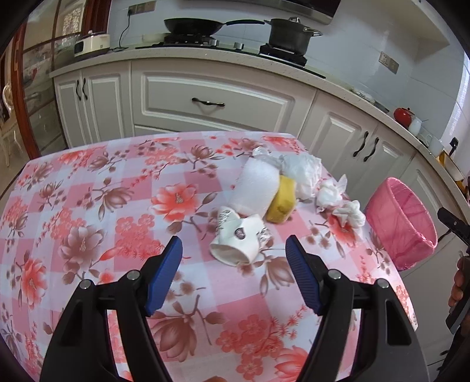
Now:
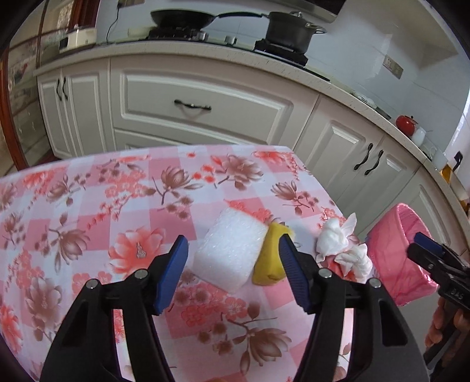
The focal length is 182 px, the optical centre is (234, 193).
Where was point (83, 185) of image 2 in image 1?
[124, 157]
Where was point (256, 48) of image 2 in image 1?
[261, 51]
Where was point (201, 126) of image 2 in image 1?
[216, 121]
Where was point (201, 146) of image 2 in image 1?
[220, 132]
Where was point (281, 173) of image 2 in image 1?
[286, 152]
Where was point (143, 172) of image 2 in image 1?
[176, 148]
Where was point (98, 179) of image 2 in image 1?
[137, 153]
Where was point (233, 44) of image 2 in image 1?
[241, 49]
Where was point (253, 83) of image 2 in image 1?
[259, 82]
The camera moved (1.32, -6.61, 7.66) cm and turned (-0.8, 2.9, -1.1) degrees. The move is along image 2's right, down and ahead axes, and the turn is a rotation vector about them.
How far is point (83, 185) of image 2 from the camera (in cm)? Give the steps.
Same point in image 1: (124, 157)
Lens distortion: too large to triangulate
Depth ≈ 22.1 cm
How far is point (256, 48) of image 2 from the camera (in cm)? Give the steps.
Same point in image 1: (261, 51)
Lens distortion: too large to triangulate
Depth ≈ 51.7 cm
